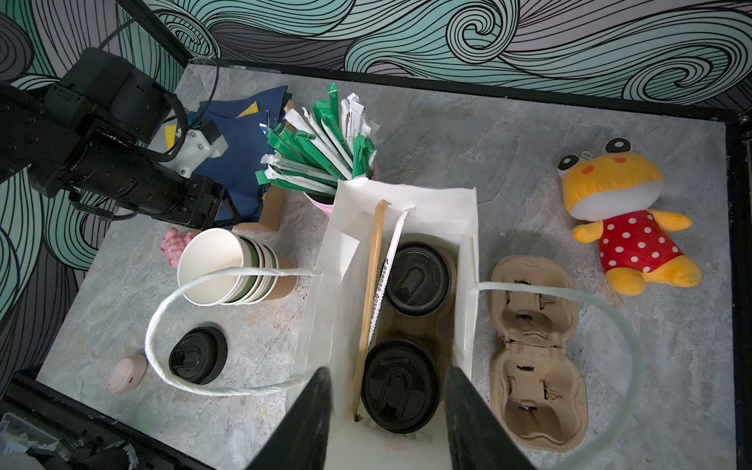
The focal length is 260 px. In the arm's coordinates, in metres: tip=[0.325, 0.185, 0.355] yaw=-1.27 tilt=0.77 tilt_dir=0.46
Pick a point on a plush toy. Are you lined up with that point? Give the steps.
Plush toy: pixel (622, 211)
Going straight down, the gripper lands at: (412, 338)
Error right in the image ~ 0.292 m
Error up in the image ~ 0.151 m
Image right, in the arm's axes = (cos(yaw), sin(yaw)) = (cos(-1.27), sin(-1.27)) = (0.296, -0.955)
Image up, in the arm's axes = (-sin(yaw), cos(yaw)) = (0.955, 0.296)
Move = error right * image right + error up * image up = 0.292 * (0.296, -0.955) + 0.151 * (0.955, 0.296) = (0.231, -0.234) m
Target = tip + move = (0.325, 0.185) + (0.231, -0.234) = (0.556, -0.049) m
Distance to move = sqrt(0.231**2 + (-0.234)**2) = 0.329 m
Lined up (within 0.02 m)? 0.329 >= 0.02, so no
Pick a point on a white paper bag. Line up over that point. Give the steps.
White paper bag: pixel (406, 195)
Going straight down, the gripper lands at: (412, 338)
Error right in the image ~ 0.005 m (measured in the arm's xy plane; from this camera angle, the point appears left of the landing spot)
Error up in the image ~ 0.110 m
Image right, in the arm's axes = (cos(yaw), sin(yaw)) = (cos(-1.27), sin(-1.27)) = (0.296, -0.955)
Image up, in the arm's axes = (-sin(yaw), cos(yaw)) = (0.955, 0.296)
Move = error right * image right + error up * image up = 0.005 * (0.296, -0.955) + 0.110 * (0.955, 0.296) = (0.107, 0.028) m
Target = tip + move = (0.325, 0.185) + (0.107, 0.028) = (0.432, 0.213) m
Distance to move = sqrt(0.107**2 + 0.028**2) = 0.111 m
Already lined up (within 0.02 m)? 0.111 >= 0.02, so no
